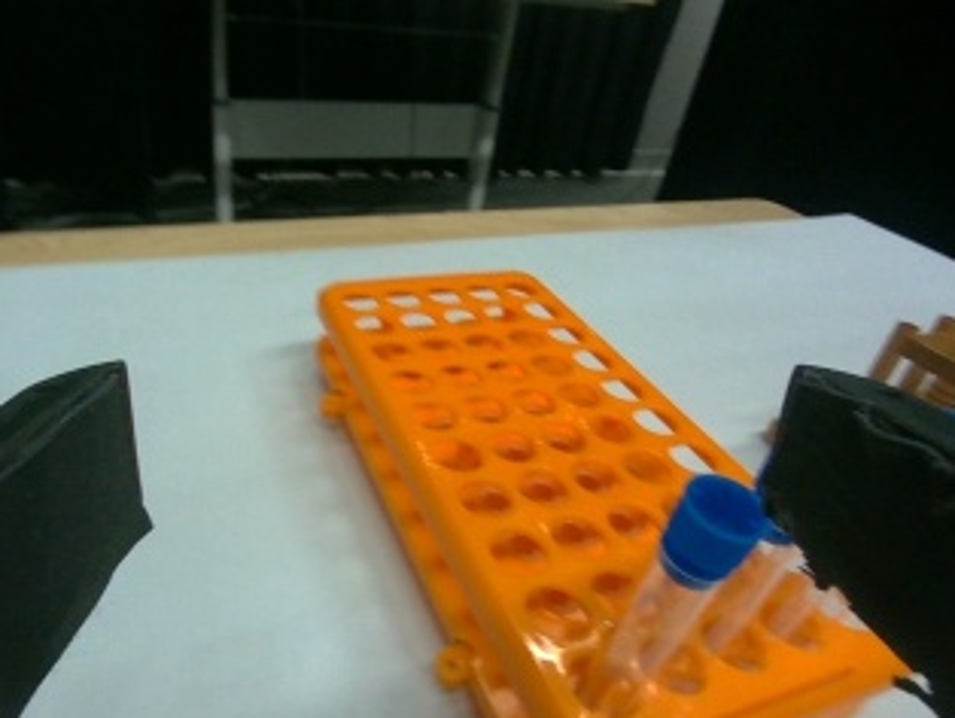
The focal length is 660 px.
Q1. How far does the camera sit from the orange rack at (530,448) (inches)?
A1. About 9.8 in.

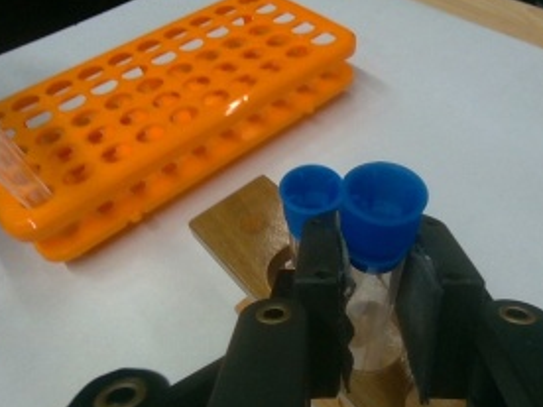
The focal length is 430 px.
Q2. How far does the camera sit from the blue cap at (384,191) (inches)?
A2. About 2.9 in.

